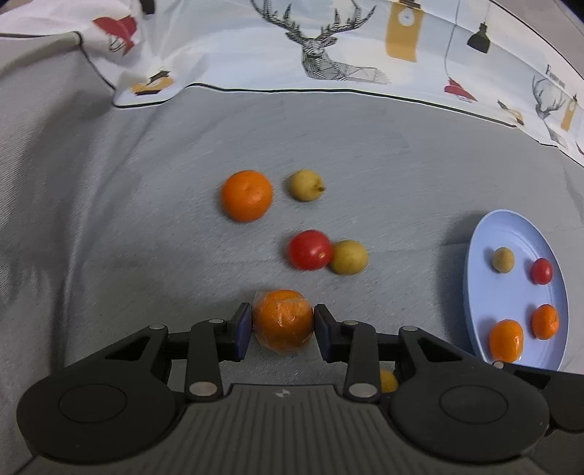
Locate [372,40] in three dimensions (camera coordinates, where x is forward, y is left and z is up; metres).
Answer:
(0.335, -0.142, 0.335)

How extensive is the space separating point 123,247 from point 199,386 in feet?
0.567

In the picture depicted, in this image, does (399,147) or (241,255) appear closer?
(241,255)

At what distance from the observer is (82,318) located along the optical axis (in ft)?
0.540

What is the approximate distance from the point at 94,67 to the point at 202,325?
0.280 meters

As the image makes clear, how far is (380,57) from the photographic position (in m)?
0.342

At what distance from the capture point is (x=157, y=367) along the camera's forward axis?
0.071m

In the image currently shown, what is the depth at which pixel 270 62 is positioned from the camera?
0.308 m

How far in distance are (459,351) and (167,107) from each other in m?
0.314

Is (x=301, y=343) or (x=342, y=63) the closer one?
(x=301, y=343)

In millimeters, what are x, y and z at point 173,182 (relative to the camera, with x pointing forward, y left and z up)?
(216, 96, 53)

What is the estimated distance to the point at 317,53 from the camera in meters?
0.328

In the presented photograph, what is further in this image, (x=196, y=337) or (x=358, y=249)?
(x=358, y=249)

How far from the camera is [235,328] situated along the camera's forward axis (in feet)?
0.337

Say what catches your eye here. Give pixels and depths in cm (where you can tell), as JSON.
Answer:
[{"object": "brown fruit", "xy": [503, 259], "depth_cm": 20.5}, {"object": "red tomato", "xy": [541, 271]}, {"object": "yellow fruit", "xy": [305, 184], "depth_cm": 21.2}, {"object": "light blue plate", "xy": [481, 255], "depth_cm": 22.1}, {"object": "plastic-wrapped orange", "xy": [283, 320], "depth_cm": 12.9}, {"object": "grey cloth", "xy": [145, 219], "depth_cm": 20.1}]

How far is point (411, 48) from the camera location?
13.43 inches

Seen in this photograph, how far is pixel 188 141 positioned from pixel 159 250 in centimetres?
10.8

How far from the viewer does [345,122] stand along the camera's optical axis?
273 mm
